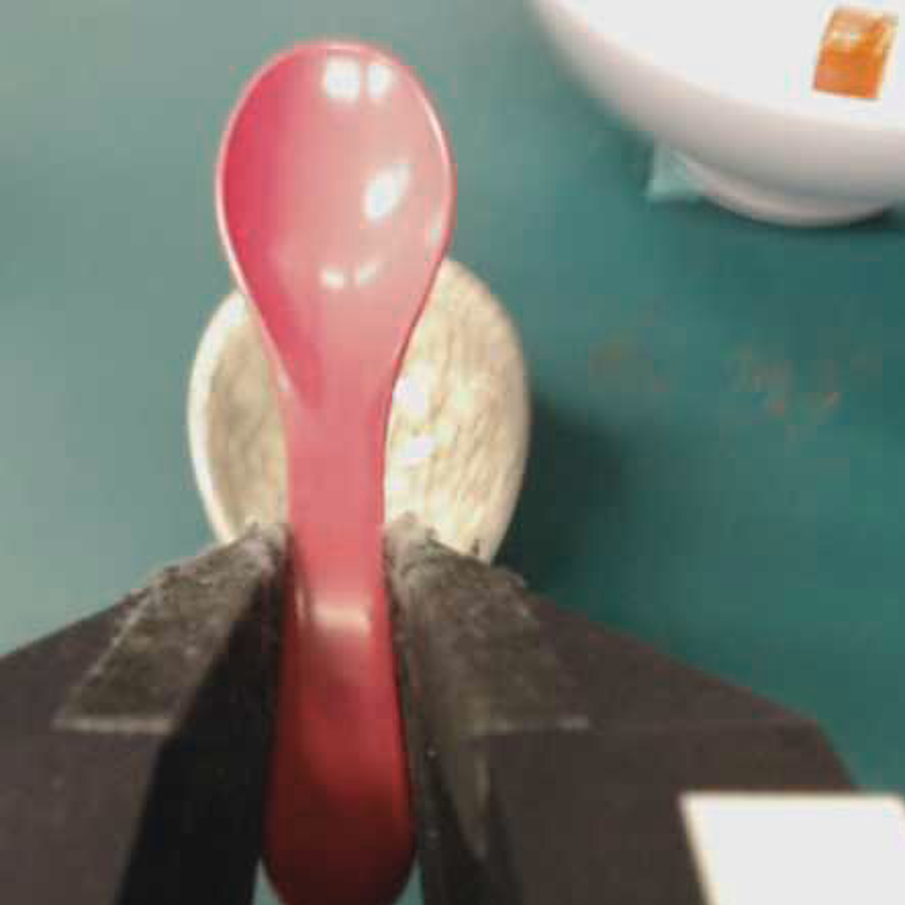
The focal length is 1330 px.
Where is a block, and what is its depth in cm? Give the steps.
Location: (852, 54)
Endpoints: (820, 46), (886, 59)
Size in the image = √((886 − 820)² + (59 − 46)²) = 67 px
Physical size ≈ 1.5 cm
Distance from the camera = focal length × physical size ÷ size in the image = 1330 × 1.5 ÷ 67 = 29.8 cm
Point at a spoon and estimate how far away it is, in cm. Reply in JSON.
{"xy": [329, 409], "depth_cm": 16.2}
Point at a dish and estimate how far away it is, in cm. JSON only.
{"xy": [462, 409], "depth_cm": 26.4}
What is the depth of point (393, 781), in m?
0.15
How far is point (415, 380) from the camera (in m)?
0.27
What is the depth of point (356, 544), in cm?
15.9
